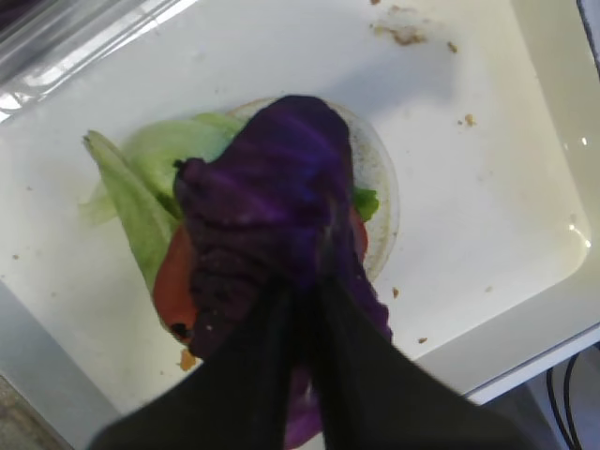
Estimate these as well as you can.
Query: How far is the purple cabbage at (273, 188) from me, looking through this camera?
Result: In camera coordinates, the purple cabbage at (273, 188) has a depth of 0.12 metres.
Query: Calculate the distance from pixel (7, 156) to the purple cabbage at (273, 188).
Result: The distance of pixel (7, 156) from the purple cabbage at (273, 188) is about 0.12 metres.
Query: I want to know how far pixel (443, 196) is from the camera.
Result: Pixel (443, 196) sits 0.20 metres from the camera.
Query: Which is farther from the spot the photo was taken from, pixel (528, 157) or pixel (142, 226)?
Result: Out of pixel (528, 157) and pixel (142, 226), the one further from the camera is pixel (528, 157).
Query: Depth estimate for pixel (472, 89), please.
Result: The depth of pixel (472, 89) is 0.19 metres.
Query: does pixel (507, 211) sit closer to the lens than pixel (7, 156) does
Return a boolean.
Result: False
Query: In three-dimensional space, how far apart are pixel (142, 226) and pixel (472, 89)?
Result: In the real scene, pixel (142, 226) and pixel (472, 89) are separated by 0.14 metres, point to point.
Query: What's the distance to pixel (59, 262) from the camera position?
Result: The camera is separated from pixel (59, 262) by 0.19 metres.
